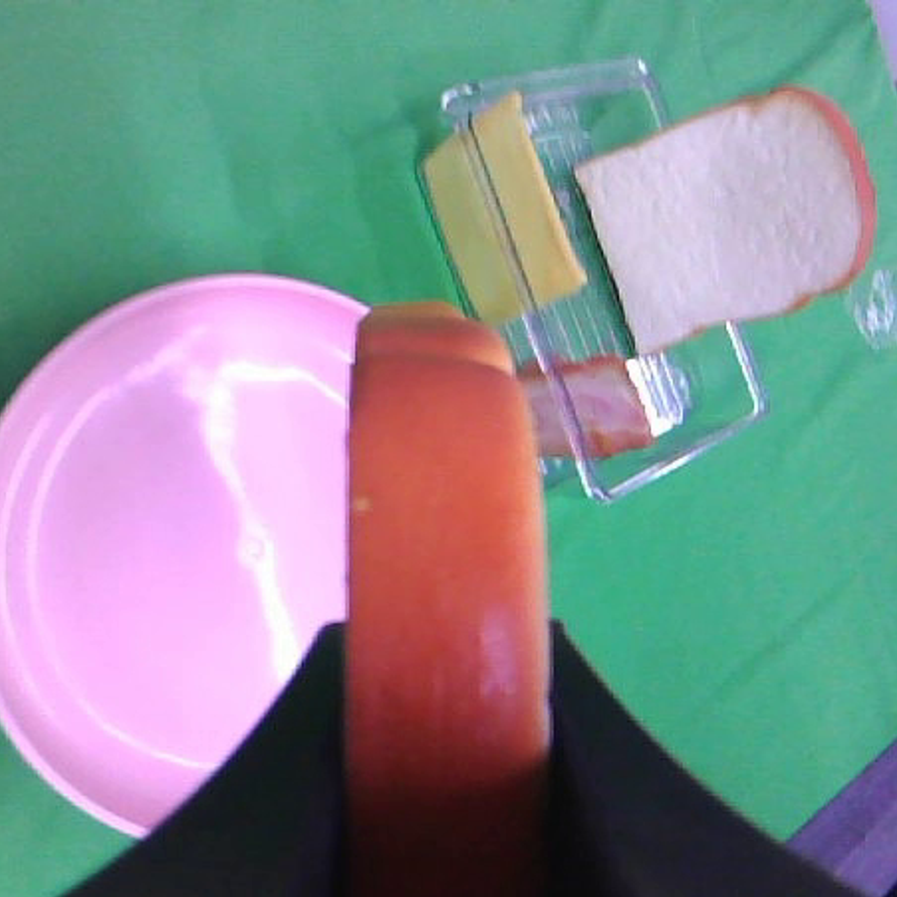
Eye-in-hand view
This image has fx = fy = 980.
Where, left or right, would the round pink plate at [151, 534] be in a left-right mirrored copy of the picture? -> Right.
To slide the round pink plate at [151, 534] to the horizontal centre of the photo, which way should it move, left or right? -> Right.
